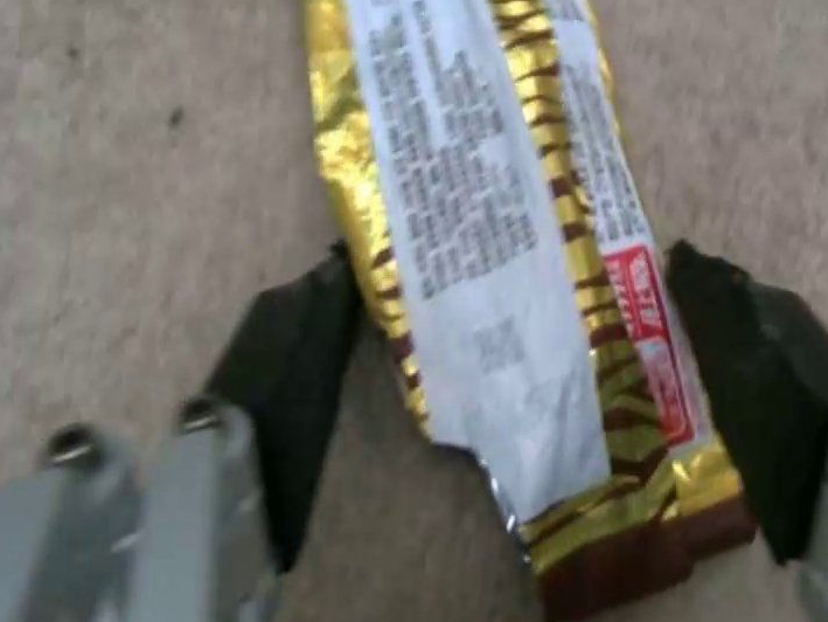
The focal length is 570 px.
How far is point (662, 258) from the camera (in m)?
0.123
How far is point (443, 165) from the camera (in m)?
0.115
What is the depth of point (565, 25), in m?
0.134
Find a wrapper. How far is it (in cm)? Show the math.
Location: (499, 213)
Endpoints: (354, 264), (629, 174)
Apparent span = √((629 - 354)² + (264 - 174)²) = 289 px
Physical span ≈ 6.0 cm
Depth = focal length · physical span / apparent span = 570 · 6.0 / 289 = 11.8 cm
